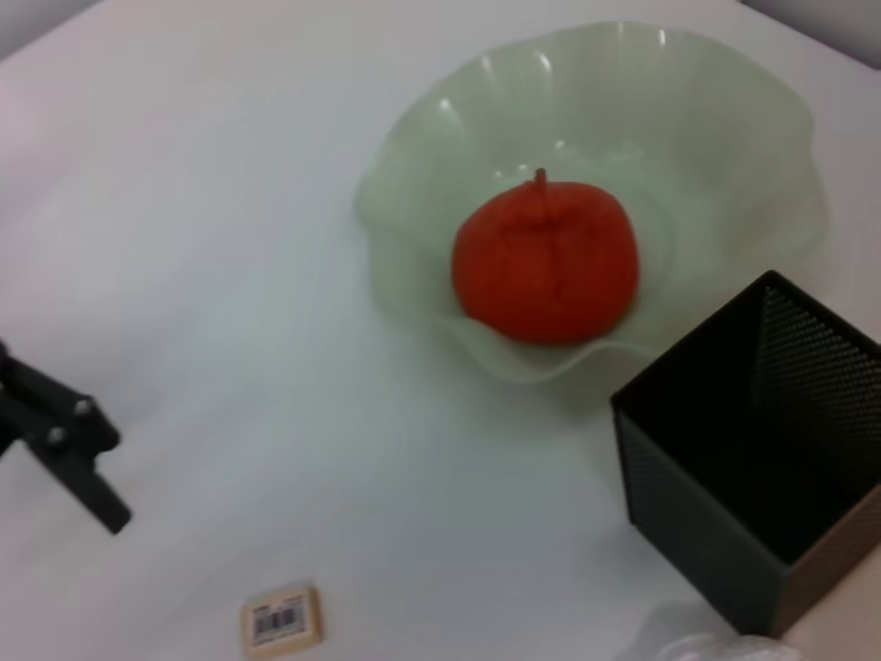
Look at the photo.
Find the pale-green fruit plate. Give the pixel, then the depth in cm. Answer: (716, 124), 42 centimetres
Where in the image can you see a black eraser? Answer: black eraser not found
